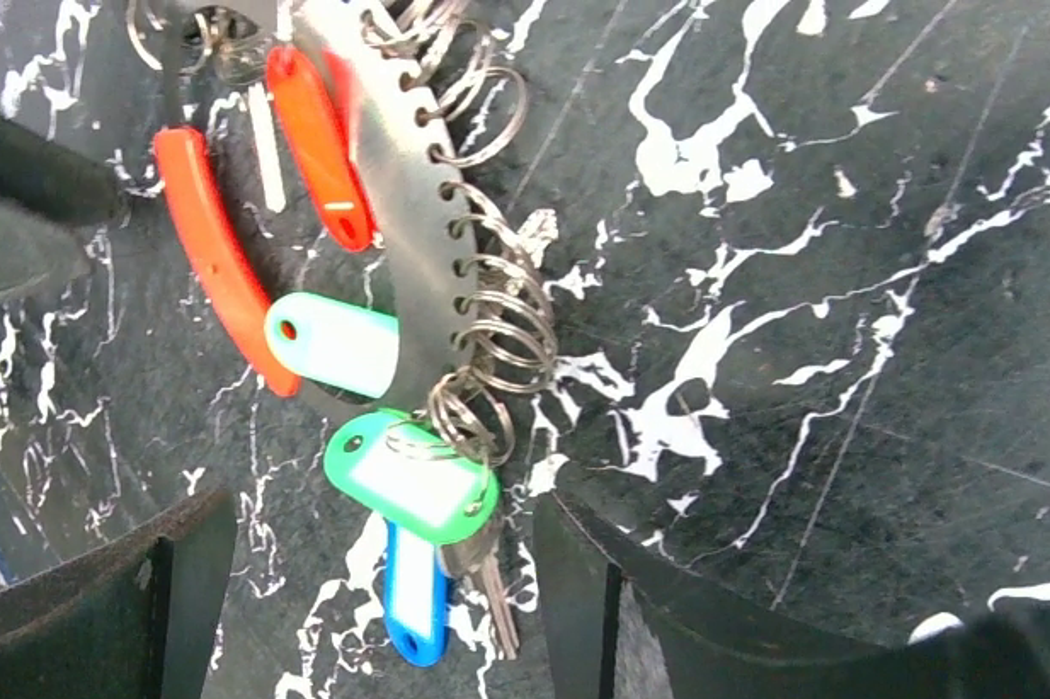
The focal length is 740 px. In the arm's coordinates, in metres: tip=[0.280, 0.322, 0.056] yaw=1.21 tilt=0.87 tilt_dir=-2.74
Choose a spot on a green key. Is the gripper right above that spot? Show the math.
Green key: at (388, 463)
Going straight down, the gripper lands at: (434, 477)
Offset right in the image ≈ -0.011 m
Offset up in the image ≈ 0.002 m
Image right, in the arm's axes = (cos(yaw), sin(yaw)) = (cos(1.21), sin(1.21)) = (0.353, 0.936)
Image up, in the arm's axes = (-sin(yaw), cos(yaw)) = (-0.936, 0.353)
Move = offset right × image right + offset up × image up = -0.011 × (0.353, 0.936) + 0.002 × (-0.936, 0.353) = (-0.006, -0.010) m
New position = tip + move = (0.280, 0.322) + (-0.006, -0.010) = (0.274, 0.312) m
Distance to move = √((-0.006)² + (-0.010)²) = 0.012 m
Lined up (within 0.02 m)? 0.012 < 0.02, so yes
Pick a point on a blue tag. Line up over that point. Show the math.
Blue tag: at (414, 599)
Going straight down, the gripper lands at: (434, 477)
Offset right in the image ≈ -0.021 m
Offset up in the image ≈ -0.046 m
Image right, in the arm's axes = (cos(yaw), sin(yaw)) = (cos(1.21), sin(1.21)) = (0.353, 0.936)
Image up, in the arm's axes = (-sin(yaw), cos(yaw)) = (-0.936, 0.353)
Move = offset right × image right + offset up × image up = -0.021 × (0.353, 0.936) + (-0.046) × (-0.936, 0.353) = (0.036, -0.036) m
New position = tip + move = (0.280, 0.322) + (0.036, -0.036) = (0.316, 0.286) m
Distance to move = √(0.036² + (-0.036)²) = 0.051 m
Lined up before the move (within 0.02 m)? 0.051 ≥ 0.02, so no
